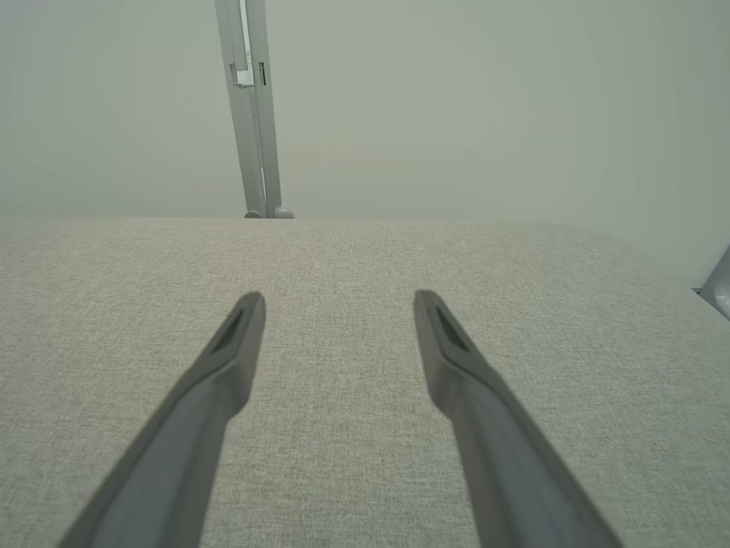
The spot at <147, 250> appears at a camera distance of 34 cm.
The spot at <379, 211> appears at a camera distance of 71 cm.
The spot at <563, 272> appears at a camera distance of 36 cm.
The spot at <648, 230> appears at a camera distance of 75 cm.
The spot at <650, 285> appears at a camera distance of 35 cm.
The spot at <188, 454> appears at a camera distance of 6 cm.
